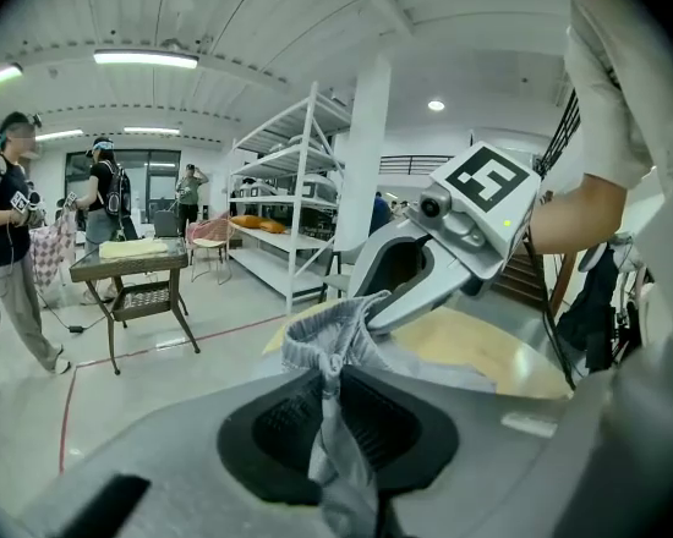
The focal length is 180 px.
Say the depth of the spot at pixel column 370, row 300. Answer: 15 cm
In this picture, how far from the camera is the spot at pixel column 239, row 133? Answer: 368 cm
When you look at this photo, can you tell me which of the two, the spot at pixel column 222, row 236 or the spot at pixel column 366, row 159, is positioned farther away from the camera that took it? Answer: the spot at pixel column 222, row 236
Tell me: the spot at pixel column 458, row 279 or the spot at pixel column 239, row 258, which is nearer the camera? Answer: the spot at pixel column 458, row 279
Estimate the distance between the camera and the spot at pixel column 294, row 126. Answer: 173 cm
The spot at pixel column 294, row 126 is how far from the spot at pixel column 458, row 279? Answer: 232 cm
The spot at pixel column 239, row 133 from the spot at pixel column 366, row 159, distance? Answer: 418 cm
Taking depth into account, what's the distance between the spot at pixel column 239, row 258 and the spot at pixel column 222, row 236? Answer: 52 cm
